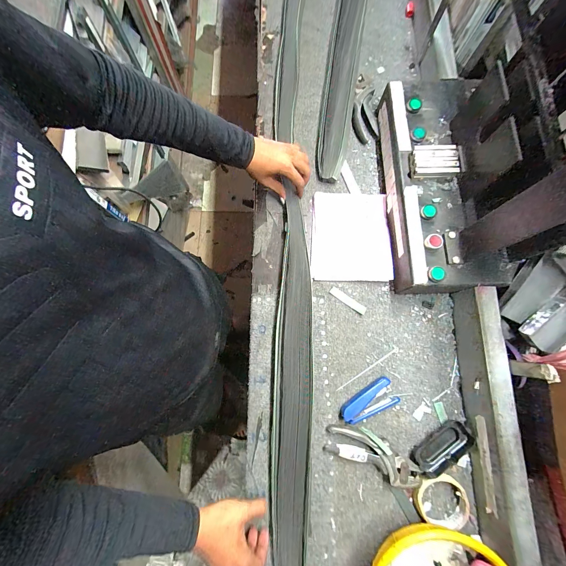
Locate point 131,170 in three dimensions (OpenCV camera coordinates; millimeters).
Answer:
(-522, -387, 931)

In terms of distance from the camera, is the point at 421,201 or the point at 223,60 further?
the point at 223,60

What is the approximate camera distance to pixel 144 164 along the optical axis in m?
1.004

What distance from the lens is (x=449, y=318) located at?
55.6 centimetres

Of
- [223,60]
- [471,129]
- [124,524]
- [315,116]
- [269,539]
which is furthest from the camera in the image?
[223,60]

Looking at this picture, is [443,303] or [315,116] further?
[315,116]

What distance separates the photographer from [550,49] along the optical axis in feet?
1.228

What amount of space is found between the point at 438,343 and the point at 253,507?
0.446 metres

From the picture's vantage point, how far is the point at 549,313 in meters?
0.465

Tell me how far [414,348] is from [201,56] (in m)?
2.090

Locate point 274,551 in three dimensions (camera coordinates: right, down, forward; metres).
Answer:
(-0.015, 0.468, 0.471)

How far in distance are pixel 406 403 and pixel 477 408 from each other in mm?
117

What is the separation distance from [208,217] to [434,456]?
1468mm

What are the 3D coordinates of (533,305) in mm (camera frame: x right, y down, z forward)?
(438, 39, 472)

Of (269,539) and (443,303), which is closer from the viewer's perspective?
(269,539)

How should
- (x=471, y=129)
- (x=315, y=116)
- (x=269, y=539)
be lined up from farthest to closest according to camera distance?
(x=315, y=116) → (x=471, y=129) → (x=269, y=539)

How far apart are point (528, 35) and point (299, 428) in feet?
2.447

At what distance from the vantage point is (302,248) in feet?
1.851

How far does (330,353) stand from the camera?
0.547m

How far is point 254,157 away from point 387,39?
51.0 centimetres

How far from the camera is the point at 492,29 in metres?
0.536

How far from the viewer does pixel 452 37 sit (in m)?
0.608

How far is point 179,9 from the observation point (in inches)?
51.23
